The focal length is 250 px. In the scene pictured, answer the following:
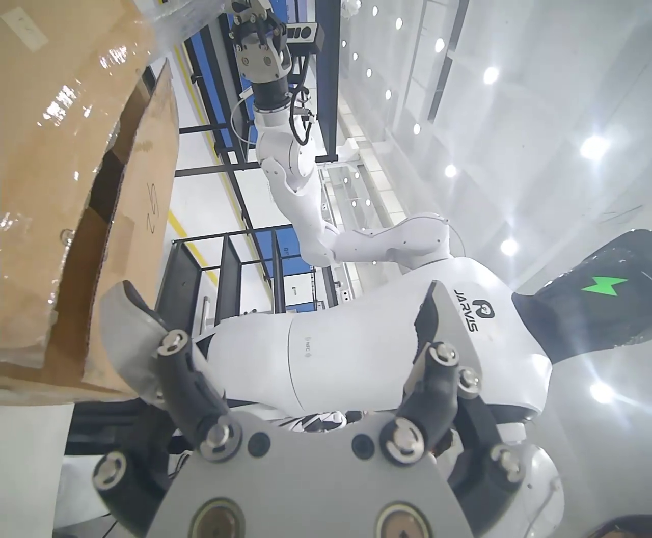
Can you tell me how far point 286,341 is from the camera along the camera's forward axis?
492mm

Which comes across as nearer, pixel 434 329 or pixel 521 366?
pixel 434 329

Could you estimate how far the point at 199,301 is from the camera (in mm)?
2033

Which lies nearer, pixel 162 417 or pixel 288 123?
pixel 162 417

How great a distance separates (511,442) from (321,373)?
12.14 inches

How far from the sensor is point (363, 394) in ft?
1.417

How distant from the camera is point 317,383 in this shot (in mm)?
453

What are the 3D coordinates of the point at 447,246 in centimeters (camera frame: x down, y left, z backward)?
(-6.0, -30.5, -54.1)

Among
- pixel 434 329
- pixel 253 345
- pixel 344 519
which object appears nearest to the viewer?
pixel 344 519

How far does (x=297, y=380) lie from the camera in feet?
1.512

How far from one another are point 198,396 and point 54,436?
368 millimetres

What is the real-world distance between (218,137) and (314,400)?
3321mm

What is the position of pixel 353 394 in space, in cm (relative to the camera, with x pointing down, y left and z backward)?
(21.9, -7.7, -43.9)

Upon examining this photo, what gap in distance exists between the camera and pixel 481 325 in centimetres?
35.6

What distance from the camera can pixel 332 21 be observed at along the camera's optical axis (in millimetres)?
625

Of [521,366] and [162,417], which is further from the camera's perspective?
[521,366]

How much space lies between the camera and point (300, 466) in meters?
0.050

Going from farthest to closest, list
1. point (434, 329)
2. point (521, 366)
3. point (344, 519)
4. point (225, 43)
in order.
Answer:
point (225, 43) > point (521, 366) > point (434, 329) > point (344, 519)

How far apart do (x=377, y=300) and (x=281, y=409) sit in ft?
0.937

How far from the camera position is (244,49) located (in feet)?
1.060

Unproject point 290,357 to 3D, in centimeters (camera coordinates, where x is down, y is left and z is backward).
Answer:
(16.2, 4.1, -47.4)

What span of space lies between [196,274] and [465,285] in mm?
1947

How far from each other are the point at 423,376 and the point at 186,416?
6.8 cm
